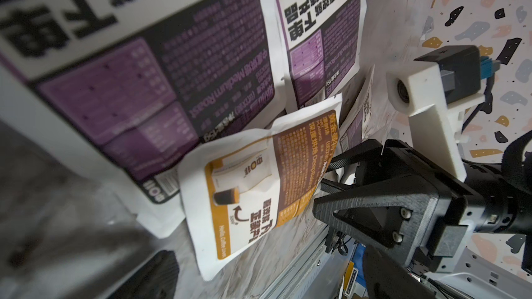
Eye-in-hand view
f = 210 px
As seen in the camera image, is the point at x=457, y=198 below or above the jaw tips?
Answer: above
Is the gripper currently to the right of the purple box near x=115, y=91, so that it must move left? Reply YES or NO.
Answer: YES
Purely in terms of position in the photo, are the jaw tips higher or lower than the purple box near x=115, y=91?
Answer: lower
